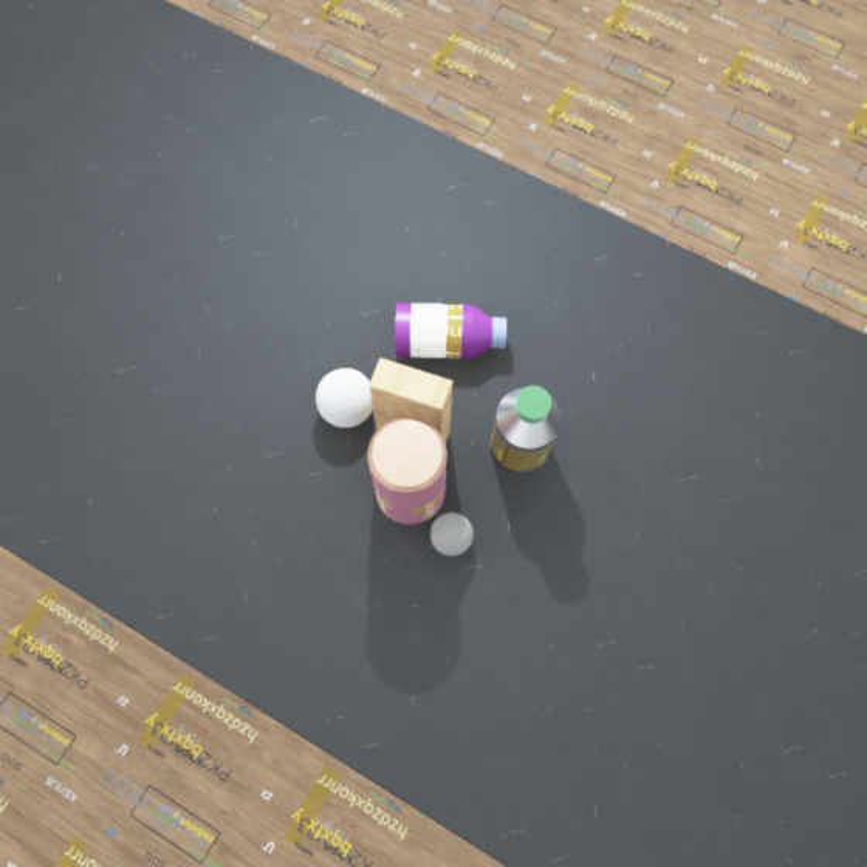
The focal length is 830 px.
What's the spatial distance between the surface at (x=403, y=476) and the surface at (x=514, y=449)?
approx. 117 millimetres
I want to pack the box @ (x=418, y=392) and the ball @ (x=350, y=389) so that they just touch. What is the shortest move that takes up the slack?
approx. 11 millimetres
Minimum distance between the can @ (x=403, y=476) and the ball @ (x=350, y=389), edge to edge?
approx. 46 millimetres
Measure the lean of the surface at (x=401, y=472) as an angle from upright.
approx. 90°
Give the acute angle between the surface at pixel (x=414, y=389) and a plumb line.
approx. 89°
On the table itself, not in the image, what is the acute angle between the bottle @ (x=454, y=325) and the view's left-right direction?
approx. 2°
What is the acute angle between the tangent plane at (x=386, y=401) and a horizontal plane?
approx. 90°
